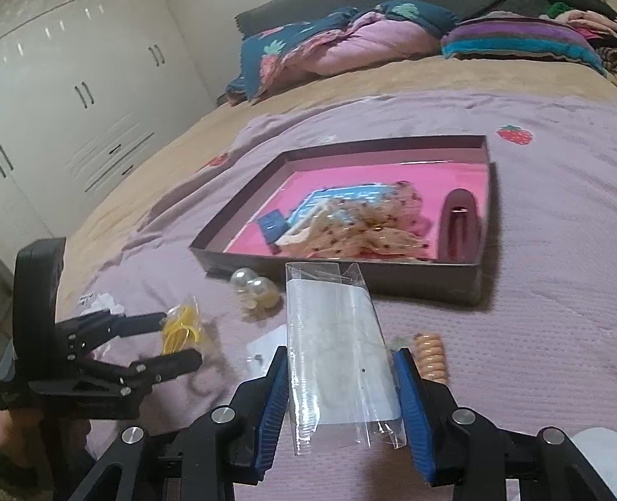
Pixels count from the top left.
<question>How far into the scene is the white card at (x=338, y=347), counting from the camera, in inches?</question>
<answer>4.7 inches.</answer>
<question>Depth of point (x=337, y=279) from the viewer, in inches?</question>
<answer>5.9 inches.</answer>
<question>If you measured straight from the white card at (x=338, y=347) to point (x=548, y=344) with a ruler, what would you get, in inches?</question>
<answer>5.7 inches.</answer>
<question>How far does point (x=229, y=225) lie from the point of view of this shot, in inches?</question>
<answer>15.6 inches.</answer>
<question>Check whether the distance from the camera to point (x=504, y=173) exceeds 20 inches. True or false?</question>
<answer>False.</answer>
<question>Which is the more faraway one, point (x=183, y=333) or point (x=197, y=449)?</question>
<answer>Point (x=183, y=333).</answer>
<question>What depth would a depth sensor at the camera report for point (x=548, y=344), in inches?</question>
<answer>5.9 inches.</answer>
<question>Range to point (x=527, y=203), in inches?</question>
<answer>9.7 inches.</answer>
